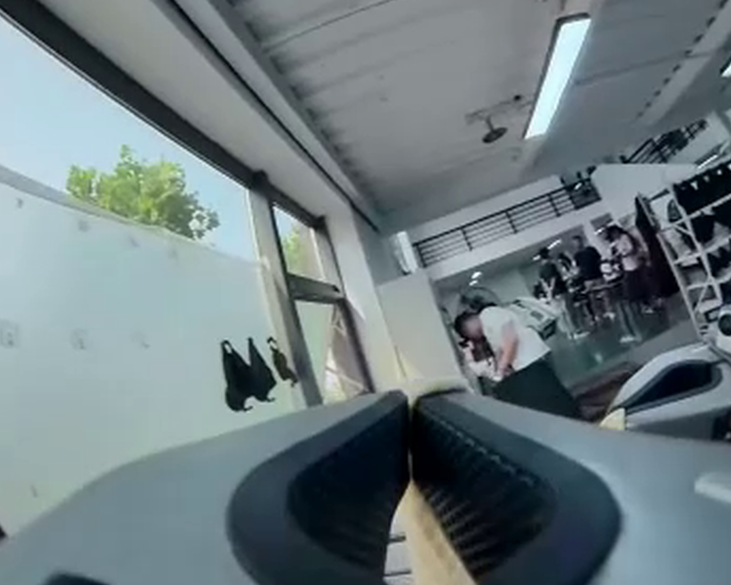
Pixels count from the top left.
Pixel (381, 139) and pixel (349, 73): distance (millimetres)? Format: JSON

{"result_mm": 821}

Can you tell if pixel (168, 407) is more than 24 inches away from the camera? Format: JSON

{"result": true}

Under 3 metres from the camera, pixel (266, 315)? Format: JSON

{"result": true}

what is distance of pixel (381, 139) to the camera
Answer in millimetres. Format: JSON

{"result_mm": 2435}

